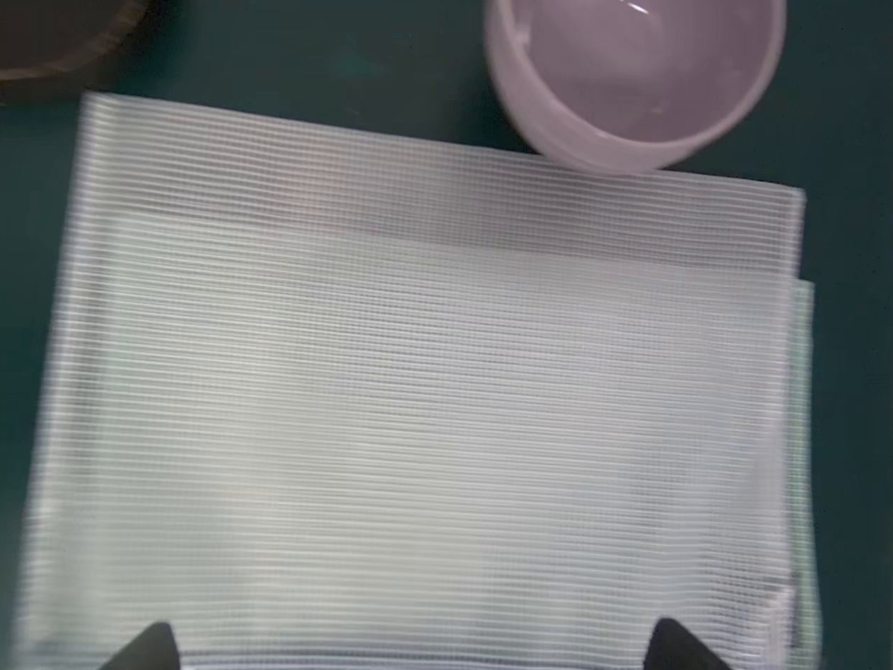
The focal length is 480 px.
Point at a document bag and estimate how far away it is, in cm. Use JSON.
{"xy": [411, 405], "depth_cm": 23.6}
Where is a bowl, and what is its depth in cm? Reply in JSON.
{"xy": [633, 61], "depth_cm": 23.8}
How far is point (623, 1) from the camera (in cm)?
23.5
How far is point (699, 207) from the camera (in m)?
0.26
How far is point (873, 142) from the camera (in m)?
0.27
